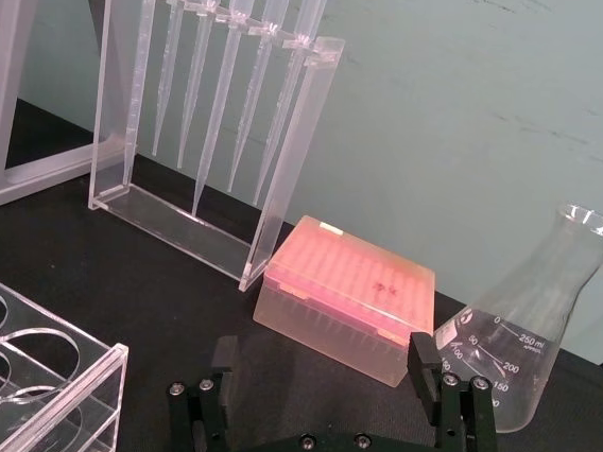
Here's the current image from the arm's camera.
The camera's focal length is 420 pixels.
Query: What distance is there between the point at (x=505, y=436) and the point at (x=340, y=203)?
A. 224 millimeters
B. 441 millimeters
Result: B.
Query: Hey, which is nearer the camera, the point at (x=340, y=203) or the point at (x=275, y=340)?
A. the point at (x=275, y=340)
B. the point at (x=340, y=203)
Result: A.
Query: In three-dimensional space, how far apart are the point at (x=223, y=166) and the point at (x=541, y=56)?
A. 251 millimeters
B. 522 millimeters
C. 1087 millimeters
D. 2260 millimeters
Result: B.
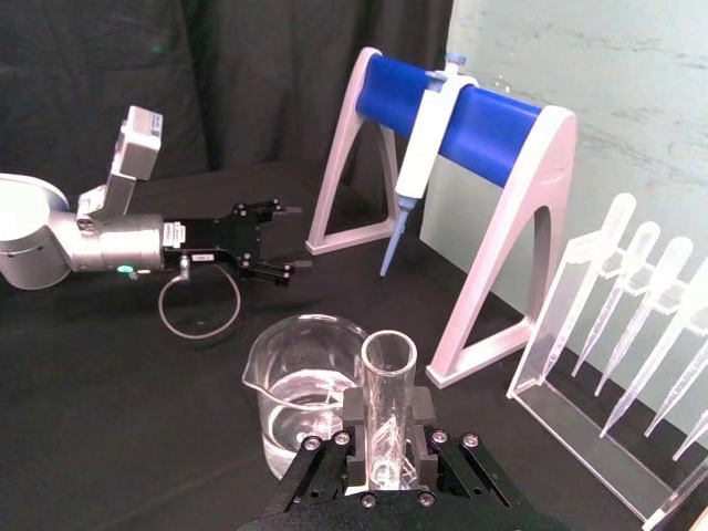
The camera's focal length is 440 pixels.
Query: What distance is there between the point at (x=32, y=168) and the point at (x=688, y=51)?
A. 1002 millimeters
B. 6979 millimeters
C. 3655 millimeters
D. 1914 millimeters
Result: A.
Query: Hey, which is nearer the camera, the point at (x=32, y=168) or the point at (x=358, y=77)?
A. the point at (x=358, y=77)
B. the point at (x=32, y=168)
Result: A.
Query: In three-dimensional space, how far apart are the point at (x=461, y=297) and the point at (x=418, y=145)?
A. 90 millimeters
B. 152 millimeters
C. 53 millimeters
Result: B.
